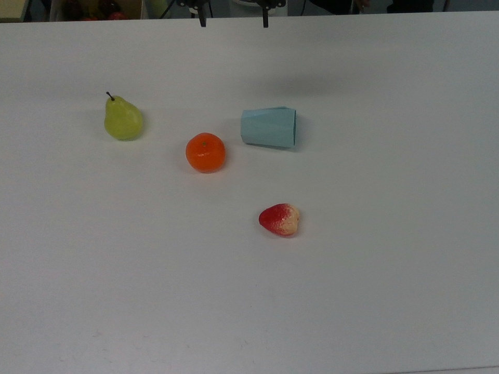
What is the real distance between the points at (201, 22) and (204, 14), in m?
0.01
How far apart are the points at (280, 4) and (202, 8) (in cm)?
11.8
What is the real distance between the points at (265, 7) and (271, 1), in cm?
1.1
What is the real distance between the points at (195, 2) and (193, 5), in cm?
0.7
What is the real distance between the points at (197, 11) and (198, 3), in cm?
1.7
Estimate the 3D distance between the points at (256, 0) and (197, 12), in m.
0.09
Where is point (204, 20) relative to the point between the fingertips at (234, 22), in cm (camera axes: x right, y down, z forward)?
-4.3, 0.1, -1.2
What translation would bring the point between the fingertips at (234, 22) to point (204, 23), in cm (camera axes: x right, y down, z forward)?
-4.3, 0.5, -1.2
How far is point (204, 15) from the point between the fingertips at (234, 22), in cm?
4.5
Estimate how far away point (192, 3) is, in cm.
65.5
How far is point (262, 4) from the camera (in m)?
0.65
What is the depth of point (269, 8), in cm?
65.9
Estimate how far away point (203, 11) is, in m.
0.68
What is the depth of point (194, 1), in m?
0.65
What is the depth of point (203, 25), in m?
0.69
